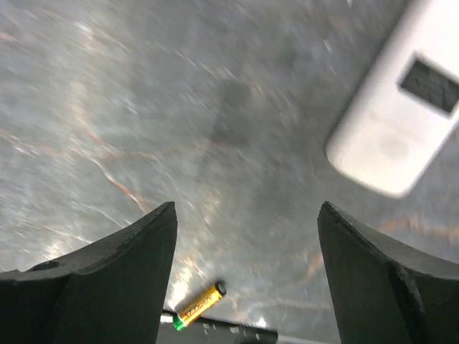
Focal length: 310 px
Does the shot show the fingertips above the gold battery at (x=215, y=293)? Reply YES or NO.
YES.
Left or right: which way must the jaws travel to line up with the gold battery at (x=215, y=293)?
Left, no doubt.
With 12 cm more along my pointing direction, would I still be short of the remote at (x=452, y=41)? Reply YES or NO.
NO
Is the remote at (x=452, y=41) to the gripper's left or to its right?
Should be right.
